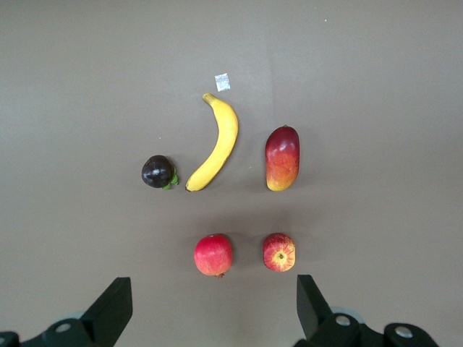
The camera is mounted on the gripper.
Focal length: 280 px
Suppose the banana gets towed away from the apple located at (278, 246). Which side of the banana is at the front, left or right? Left
Viewing the camera frame correctly, on which side of the gripper is the apple, right or left? Right
A stop to keep the banana from being dragged toward the gripper should go on which side of the banana, left or right, in the camera's view? Right
In a NumPy image array indexed as img[row, col] with row 0 at the top, is the row index of the banana larger than that of the apple? No
